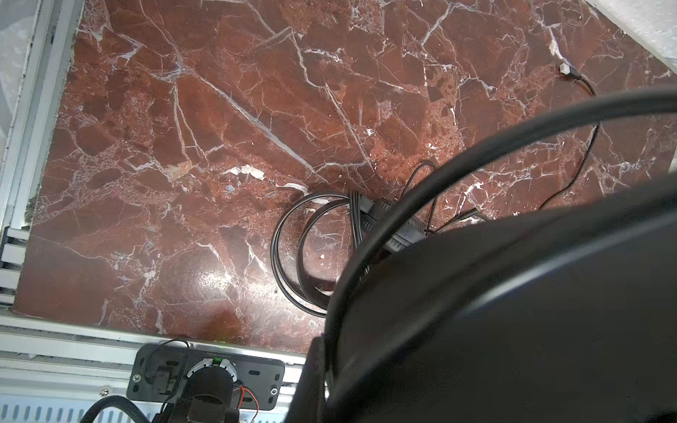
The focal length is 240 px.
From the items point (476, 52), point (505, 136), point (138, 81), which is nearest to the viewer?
point (505, 136)

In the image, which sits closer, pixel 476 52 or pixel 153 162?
pixel 153 162

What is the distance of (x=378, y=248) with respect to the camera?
76mm

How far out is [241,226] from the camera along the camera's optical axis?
345 millimetres

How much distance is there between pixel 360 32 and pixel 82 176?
407 millimetres

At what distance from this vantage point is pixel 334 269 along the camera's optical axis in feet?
1.276

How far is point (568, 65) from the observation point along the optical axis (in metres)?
0.467

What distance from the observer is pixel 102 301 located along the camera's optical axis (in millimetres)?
309

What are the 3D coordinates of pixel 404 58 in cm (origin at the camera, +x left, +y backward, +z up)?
(-10.2, -38.5, 22.3)

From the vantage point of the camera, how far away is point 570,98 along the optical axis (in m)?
0.484

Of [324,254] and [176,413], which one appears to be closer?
[176,413]

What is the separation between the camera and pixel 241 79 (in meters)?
0.326

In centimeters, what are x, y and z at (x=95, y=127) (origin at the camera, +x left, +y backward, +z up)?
(29.3, -28.9, 9.4)

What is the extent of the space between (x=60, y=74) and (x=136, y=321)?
293 millimetres

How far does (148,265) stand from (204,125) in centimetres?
18.9

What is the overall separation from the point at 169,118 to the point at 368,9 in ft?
1.029

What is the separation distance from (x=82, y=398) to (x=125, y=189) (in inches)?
10.35

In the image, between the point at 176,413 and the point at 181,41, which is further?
the point at 181,41

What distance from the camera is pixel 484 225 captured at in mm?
75

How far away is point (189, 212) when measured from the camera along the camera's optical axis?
32.5cm

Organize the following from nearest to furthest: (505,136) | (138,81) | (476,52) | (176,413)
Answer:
(505,136) < (176,413) < (138,81) < (476,52)

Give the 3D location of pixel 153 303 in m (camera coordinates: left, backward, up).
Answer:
(0.249, -0.325, -0.116)

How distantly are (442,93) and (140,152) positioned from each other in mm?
447
